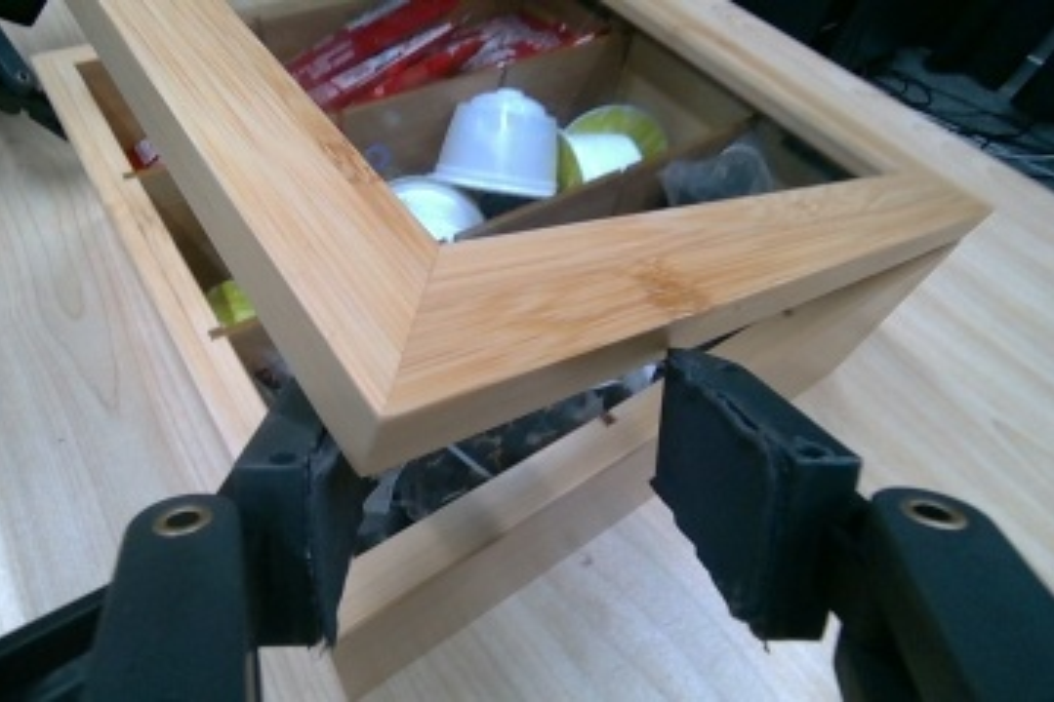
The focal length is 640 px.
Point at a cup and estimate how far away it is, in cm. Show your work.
Pixel: (499, 147)
Endpoints: (449, 133), (553, 147)
Size in the image = √((553 − 449)² + (147 − 133)²) = 105 px
Physical size ≈ 3.8 cm
Distance = focal length × physical size ÷ size in the image = 640 × 3.8 ÷ 105 = 23.2 cm
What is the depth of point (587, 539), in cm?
20.6
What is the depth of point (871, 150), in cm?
20.9
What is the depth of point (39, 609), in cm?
18.4
